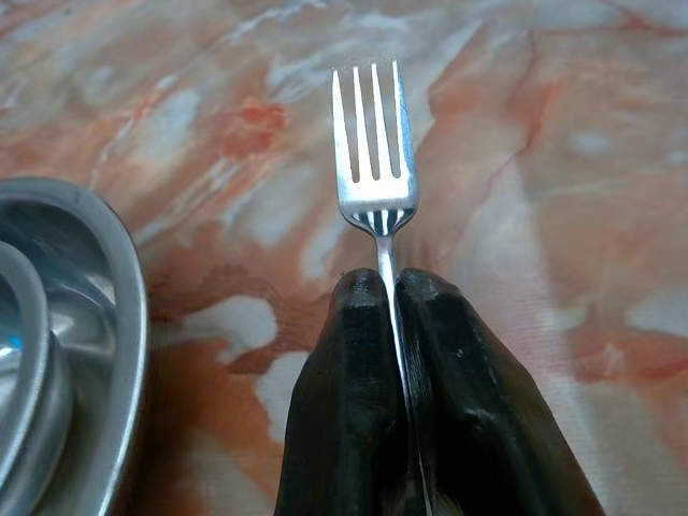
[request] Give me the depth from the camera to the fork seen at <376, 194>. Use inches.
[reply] 5 inches
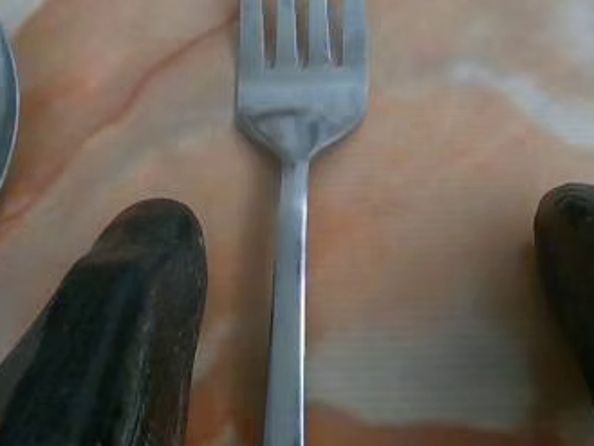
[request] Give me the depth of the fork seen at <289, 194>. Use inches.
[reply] 4 inches
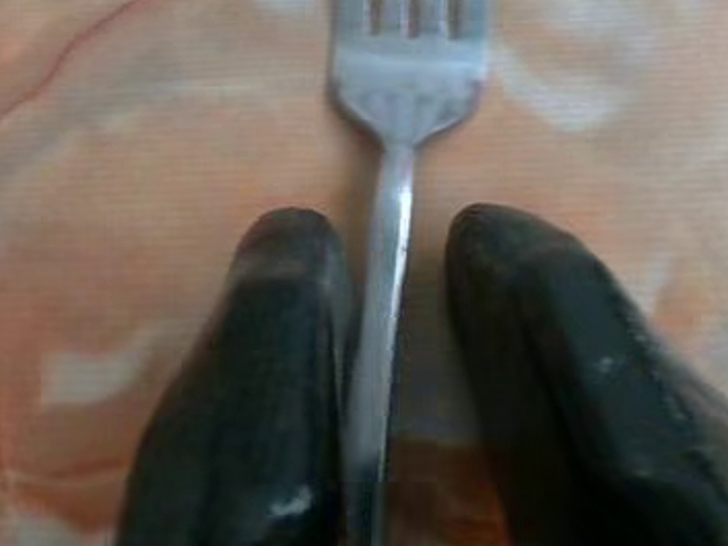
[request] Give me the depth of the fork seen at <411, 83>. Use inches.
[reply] 5 inches
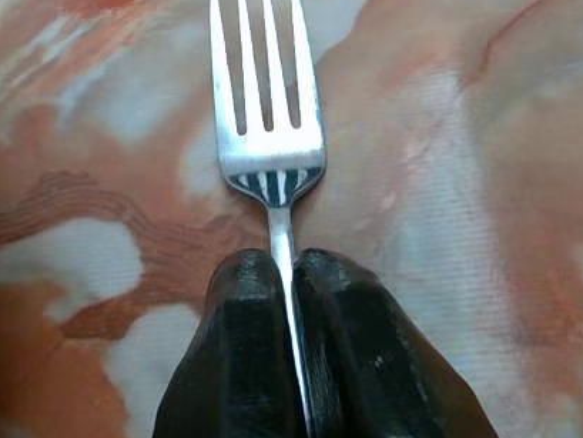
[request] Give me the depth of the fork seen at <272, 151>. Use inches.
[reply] 5 inches
